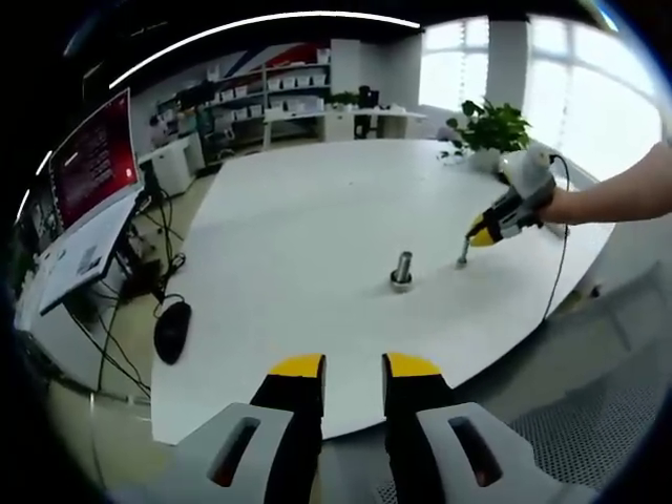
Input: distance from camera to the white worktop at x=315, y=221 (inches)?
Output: Relative to the camera, the white worktop at x=315, y=221 sits at a depth of 19.6 in.
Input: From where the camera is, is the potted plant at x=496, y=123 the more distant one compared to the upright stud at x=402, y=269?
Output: yes
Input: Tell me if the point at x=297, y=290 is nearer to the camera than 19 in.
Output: yes
